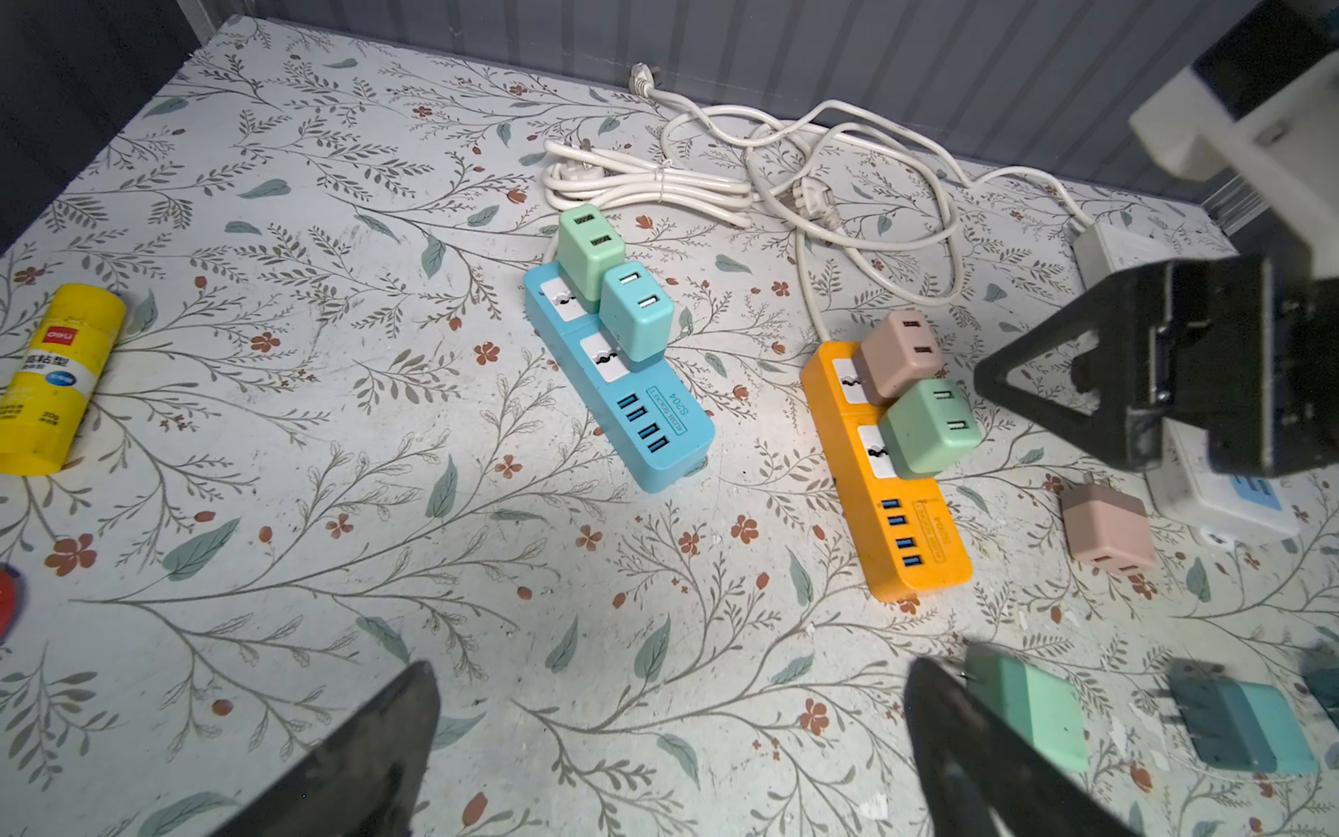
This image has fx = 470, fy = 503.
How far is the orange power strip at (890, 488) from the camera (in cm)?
28.1
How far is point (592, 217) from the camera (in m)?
0.280
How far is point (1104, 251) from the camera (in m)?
0.460
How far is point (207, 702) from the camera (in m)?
0.204
